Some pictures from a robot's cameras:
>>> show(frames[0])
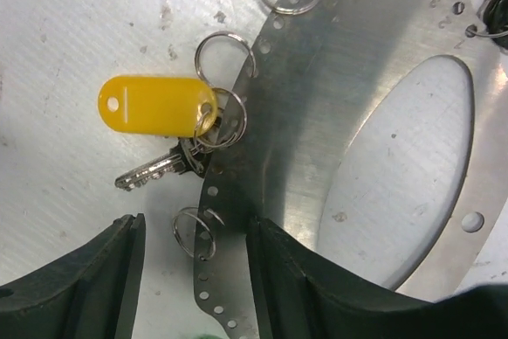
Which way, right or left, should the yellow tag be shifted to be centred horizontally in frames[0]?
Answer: Right
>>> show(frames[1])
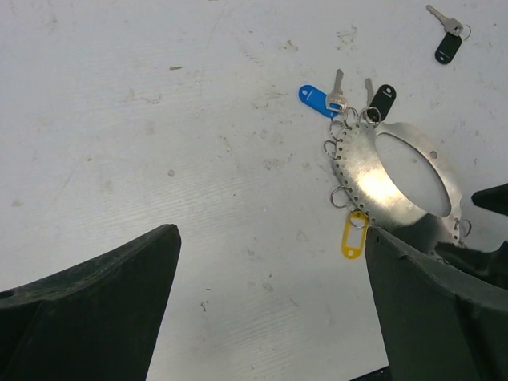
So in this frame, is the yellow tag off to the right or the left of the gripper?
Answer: Right
